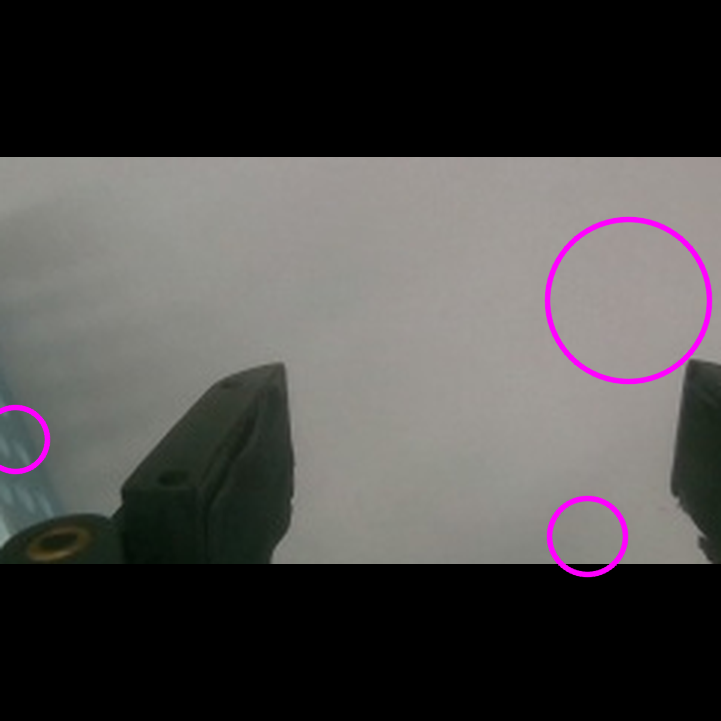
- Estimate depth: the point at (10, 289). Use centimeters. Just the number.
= 21
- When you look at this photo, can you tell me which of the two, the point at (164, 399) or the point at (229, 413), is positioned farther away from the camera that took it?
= point at (164, 399)
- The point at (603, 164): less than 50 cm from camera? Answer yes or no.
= yes
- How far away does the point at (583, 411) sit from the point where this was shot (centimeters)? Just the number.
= 23
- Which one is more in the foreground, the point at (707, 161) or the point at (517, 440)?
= point at (517, 440)
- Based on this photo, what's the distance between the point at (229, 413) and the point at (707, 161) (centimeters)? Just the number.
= 27
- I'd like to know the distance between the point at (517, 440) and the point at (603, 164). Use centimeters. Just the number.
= 13
